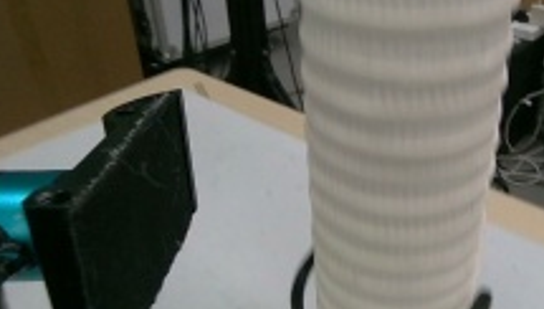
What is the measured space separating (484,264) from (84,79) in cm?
190.3

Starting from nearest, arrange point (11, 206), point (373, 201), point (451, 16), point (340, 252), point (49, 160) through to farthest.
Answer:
point (11, 206)
point (451, 16)
point (373, 201)
point (340, 252)
point (49, 160)

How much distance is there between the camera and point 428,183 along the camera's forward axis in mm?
186

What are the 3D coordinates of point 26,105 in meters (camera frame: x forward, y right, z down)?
(2.027, -0.833, -0.171)

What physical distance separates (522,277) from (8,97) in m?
1.925

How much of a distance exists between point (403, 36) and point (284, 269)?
12.68 inches

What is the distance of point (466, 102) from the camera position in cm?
17.1

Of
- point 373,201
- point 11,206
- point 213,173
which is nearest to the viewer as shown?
point 11,206

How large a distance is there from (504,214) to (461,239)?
31.8 centimetres

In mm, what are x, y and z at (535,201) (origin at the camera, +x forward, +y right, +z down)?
(1480, 752, 134)

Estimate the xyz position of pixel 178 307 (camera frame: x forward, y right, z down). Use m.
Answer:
(0.432, -0.069, 0.117)

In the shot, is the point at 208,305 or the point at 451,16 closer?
the point at 451,16

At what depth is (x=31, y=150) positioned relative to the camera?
0.659 m

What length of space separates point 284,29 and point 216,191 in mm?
2068

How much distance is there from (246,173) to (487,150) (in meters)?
0.405

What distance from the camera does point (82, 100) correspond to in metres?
2.128

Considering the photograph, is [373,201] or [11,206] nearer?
[11,206]

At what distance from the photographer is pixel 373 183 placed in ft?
0.636

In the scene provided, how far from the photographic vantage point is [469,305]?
235 mm

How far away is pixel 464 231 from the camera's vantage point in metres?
0.204

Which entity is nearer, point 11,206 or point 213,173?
point 11,206

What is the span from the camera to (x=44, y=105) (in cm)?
205.9

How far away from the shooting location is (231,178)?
22.61 inches
